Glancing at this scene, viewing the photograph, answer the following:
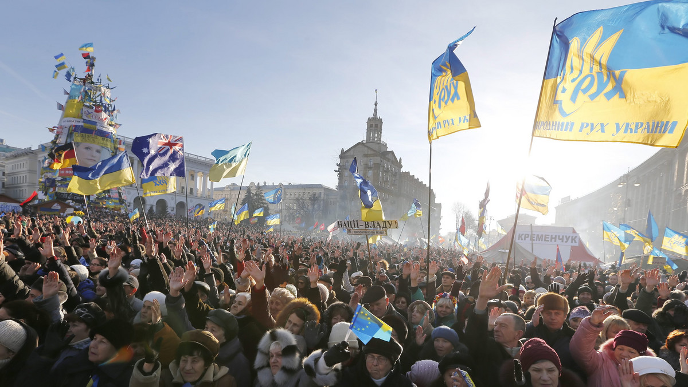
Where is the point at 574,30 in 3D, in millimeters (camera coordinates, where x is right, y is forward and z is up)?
(3118, 4945, 2211)

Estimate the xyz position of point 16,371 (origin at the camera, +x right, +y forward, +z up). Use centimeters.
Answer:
(-273, 306, -149)

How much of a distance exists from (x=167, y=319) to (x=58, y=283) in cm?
127

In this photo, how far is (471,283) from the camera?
8.07 metres

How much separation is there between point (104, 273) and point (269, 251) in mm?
3845

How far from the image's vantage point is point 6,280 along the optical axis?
14.4 feet

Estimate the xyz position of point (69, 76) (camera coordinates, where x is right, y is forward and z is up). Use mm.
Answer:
(-28327, 37719, 12022)

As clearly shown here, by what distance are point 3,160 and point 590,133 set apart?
350ft

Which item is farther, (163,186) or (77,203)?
(77,203)

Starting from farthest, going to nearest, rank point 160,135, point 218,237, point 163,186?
point 218,237, point 163,186, point 160,135

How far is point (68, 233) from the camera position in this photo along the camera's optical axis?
9.96m

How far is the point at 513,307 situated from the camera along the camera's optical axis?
17.2 ft

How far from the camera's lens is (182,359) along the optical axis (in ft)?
9.82

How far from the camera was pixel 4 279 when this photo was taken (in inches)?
172

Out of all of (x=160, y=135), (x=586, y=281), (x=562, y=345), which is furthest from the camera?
(x=160, y=135)

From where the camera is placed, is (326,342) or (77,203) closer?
(326,342)

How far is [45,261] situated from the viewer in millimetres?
5773

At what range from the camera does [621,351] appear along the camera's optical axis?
10.0 feet

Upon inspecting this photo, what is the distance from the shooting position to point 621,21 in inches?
180

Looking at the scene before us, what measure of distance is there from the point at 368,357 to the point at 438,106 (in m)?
5.29

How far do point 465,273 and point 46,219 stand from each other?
23.2 metres

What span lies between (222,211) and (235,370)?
7298 centimetres
